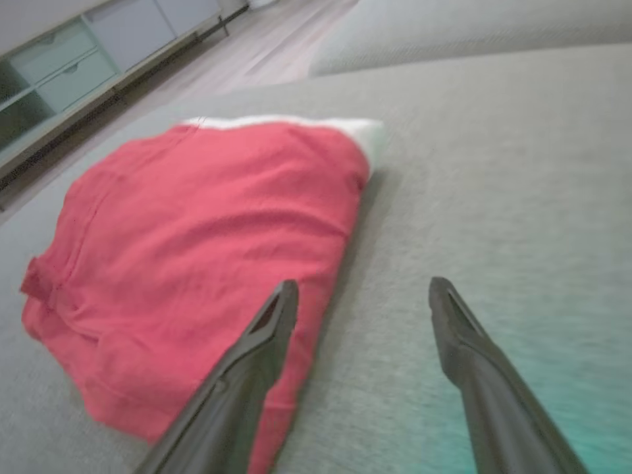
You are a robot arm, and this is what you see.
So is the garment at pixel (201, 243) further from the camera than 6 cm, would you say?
Yes

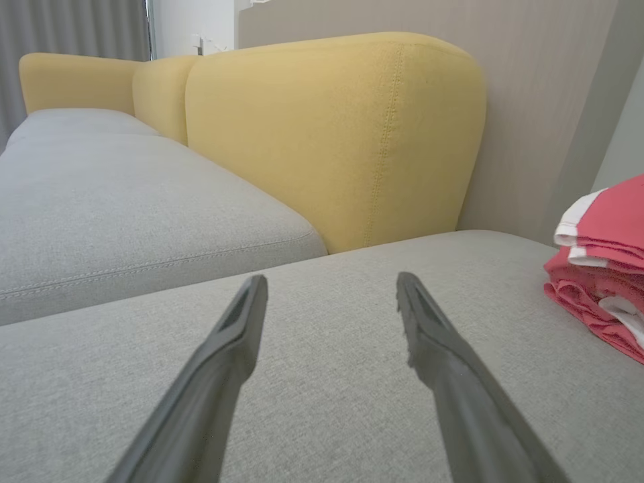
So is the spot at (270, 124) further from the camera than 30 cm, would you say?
Yes

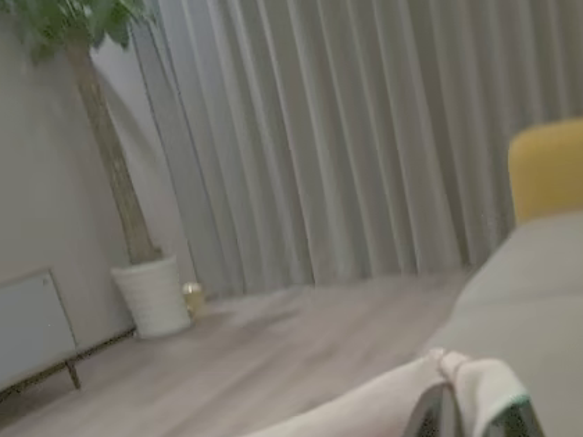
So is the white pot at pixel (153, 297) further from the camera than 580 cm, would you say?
No

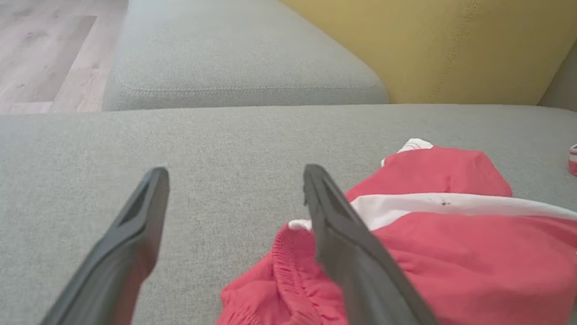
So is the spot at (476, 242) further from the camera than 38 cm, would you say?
No

